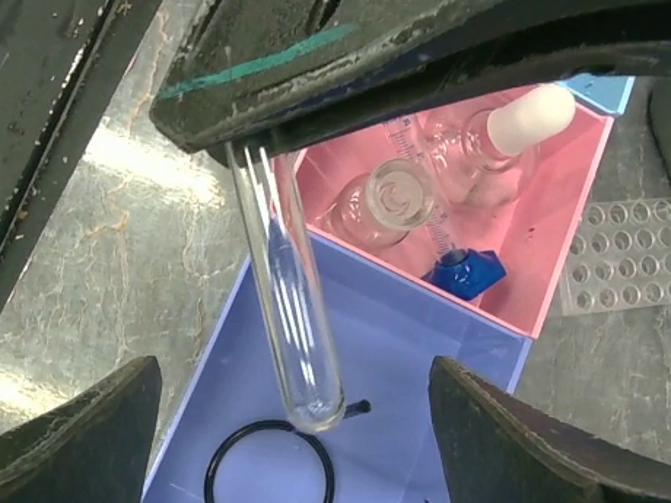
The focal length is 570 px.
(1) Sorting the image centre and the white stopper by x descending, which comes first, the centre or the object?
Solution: the object
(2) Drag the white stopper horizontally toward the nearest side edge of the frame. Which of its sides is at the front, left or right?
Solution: right
